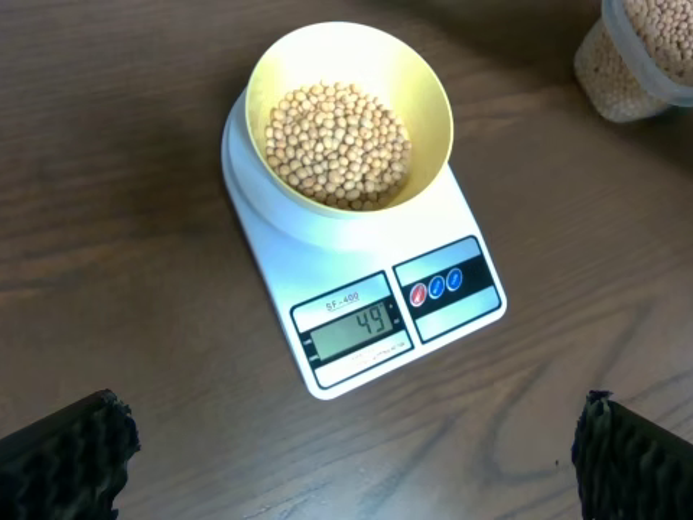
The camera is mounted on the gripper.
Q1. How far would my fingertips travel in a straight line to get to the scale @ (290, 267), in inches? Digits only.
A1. 8.1

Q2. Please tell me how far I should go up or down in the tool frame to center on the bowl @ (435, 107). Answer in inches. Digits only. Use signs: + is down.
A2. -1.2

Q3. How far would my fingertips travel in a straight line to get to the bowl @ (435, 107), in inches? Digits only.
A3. 9.2

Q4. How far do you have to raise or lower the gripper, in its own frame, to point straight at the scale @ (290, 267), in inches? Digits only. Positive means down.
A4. 2.4

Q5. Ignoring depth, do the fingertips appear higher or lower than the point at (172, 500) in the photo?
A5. higher

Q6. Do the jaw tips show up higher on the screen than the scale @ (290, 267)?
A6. no

